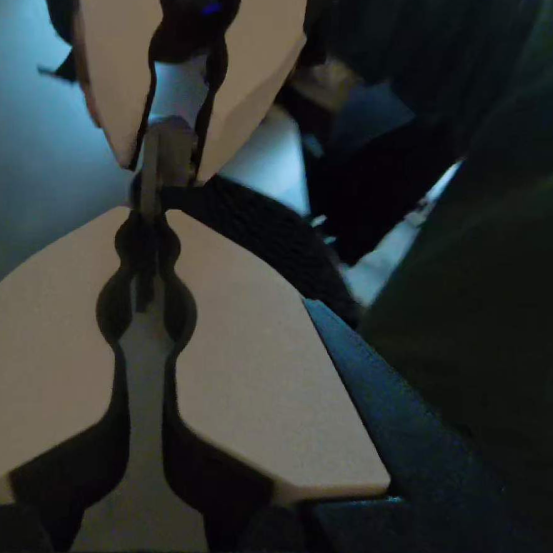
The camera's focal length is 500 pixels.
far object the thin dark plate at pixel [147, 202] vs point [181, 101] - point [181, 101]
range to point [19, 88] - 29.5 centimetres
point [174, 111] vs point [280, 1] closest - point [280, 1]
